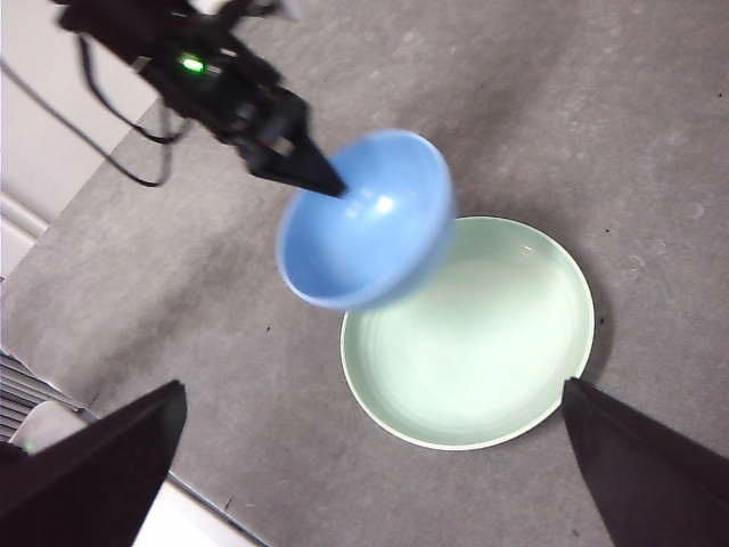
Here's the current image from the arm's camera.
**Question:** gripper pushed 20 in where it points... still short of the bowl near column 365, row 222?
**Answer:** no

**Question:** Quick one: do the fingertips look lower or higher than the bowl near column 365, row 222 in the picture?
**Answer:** lower

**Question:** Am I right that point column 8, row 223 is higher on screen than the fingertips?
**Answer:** yes

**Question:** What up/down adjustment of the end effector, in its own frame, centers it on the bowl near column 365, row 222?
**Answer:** 1.6 in down

